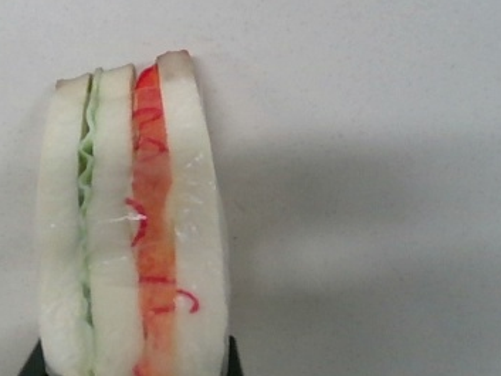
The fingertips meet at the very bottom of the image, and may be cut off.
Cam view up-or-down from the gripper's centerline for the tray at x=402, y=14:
Up.
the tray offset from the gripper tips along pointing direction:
4cm.
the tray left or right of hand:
Right.
